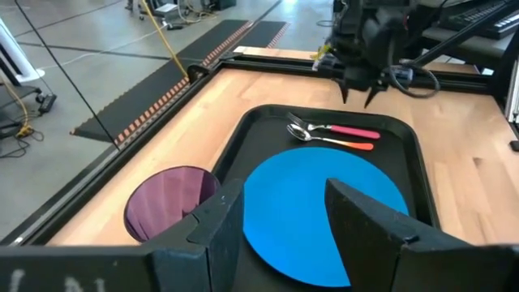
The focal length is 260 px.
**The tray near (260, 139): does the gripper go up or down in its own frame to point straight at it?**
down

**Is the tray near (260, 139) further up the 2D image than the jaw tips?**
yes

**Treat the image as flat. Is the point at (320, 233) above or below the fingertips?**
below

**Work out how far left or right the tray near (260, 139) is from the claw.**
1.4 centimetres left

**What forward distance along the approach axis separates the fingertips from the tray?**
~43.2 centimetres

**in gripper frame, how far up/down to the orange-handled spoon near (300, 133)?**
10.1 centimetres down

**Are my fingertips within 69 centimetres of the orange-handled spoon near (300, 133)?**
yes

